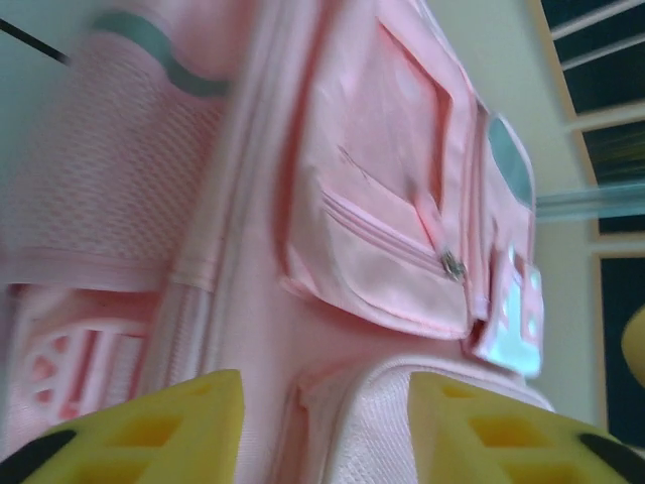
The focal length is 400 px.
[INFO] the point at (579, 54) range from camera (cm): 42.4
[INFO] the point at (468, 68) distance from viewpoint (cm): 45.6
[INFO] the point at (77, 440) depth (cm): 6.2
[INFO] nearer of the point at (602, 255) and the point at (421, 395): point at (421, 395)
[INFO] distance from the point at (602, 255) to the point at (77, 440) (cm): 84.9
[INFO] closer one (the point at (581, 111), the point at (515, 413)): point at (515, 413)
